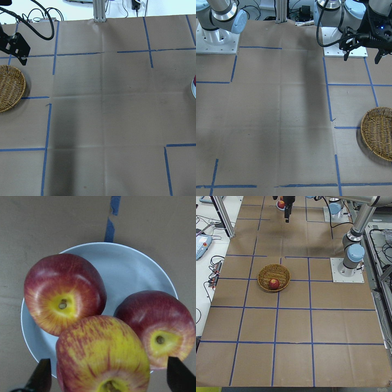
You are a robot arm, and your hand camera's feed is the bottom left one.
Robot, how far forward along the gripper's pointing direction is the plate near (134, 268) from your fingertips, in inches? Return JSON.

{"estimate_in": 2.4}

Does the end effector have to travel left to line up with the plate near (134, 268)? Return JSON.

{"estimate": false}

